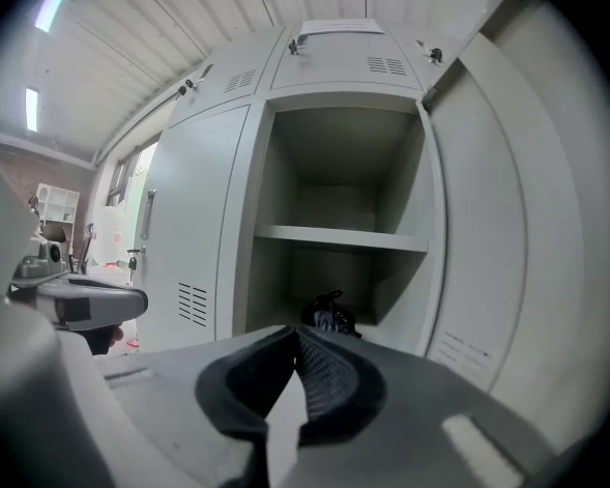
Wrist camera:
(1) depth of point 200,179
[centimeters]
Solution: Roughly 21.6 cm.
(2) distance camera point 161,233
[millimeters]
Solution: 227 mm or so.
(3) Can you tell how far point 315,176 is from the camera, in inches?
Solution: Approximately 20.4 in.
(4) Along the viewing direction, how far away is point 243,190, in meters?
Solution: It's 0.197 m away.
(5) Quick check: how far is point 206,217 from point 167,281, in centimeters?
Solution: Looks like 14.6 cm.
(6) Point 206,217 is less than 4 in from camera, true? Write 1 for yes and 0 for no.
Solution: 0
